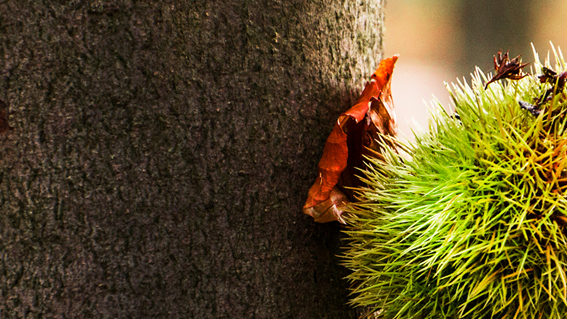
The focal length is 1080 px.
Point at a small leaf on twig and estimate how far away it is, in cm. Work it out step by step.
Position in the image: (352, 146)
Edge pixels: (316, 220), (395, 55)
Size in the image = √((395 − 316)² + (220 − 55)²) = 183 px
Actual size ≈ 3.6 cm
Depth = focal length × actual size / size in the image = 1080 × 3.6 / 183 = 21.2 cm
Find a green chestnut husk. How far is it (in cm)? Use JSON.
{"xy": [519, 219], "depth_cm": 20.1}
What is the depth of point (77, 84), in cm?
19.6
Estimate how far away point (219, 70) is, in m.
0.20
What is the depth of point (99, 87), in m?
0.20
